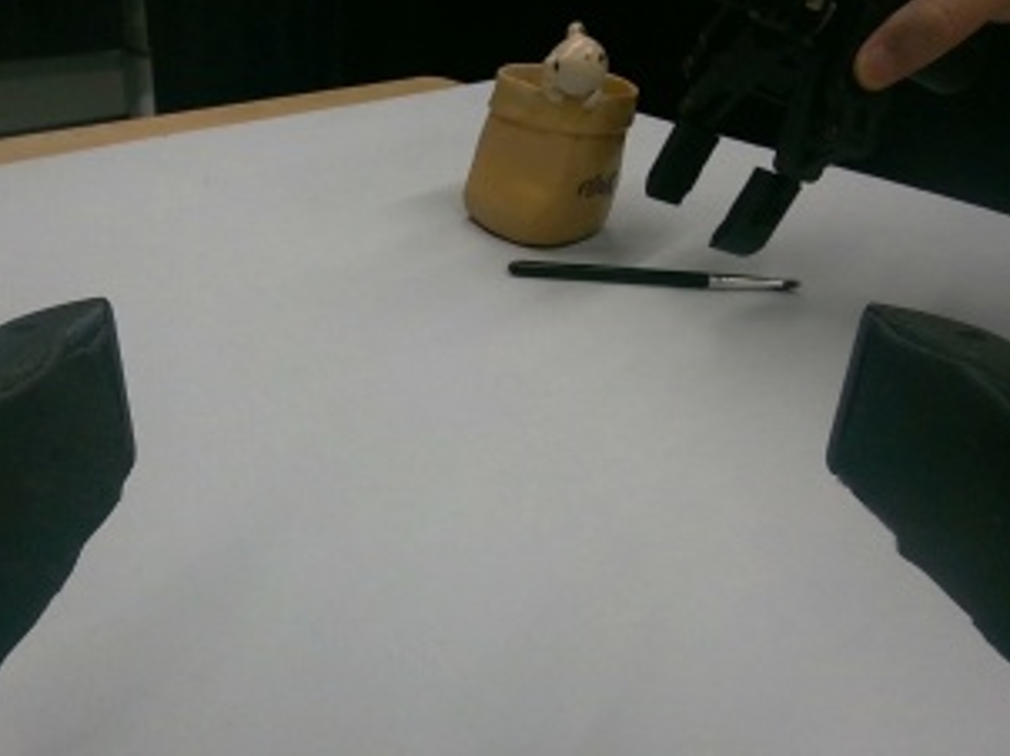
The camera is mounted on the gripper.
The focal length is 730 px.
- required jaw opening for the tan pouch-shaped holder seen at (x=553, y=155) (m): 0.070
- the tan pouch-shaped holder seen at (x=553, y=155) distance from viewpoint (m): 0.356
